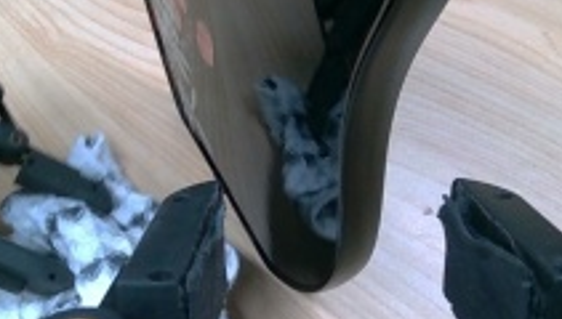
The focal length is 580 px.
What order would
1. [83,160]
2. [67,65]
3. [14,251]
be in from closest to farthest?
[14,251] < [83,160] < [67,65]

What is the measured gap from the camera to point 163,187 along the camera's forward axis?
0.889 ft

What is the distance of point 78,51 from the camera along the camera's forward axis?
13.49 inches

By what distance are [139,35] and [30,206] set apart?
0.145 m

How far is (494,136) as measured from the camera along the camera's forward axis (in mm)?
258

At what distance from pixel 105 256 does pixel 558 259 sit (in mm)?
179

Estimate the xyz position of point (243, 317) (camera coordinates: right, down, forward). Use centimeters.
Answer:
(-1.5, 6.2, 22.5)

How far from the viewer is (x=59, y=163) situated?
23.7 cm

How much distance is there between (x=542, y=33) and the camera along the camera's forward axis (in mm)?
292

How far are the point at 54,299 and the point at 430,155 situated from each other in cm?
16.6

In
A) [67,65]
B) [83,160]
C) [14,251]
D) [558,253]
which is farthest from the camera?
[67,65]

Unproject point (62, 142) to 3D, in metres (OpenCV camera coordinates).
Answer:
(-0.112, -0.009, 0.300)

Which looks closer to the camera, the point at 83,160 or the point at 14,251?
the point at 14,251

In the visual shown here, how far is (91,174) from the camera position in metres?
0.263

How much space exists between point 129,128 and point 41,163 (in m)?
0.070

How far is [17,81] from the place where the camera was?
0.335 meters

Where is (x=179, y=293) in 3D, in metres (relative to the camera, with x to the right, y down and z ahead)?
(-0.012, 0.016, 0.070)

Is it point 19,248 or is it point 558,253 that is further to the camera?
point 19,248

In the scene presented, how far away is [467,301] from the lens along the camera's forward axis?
9.0 centimetres

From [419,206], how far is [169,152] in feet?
0.400

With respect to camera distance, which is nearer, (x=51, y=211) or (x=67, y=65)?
(x=51, y=211)

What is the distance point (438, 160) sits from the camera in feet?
0.837

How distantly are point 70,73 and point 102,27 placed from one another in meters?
0.039
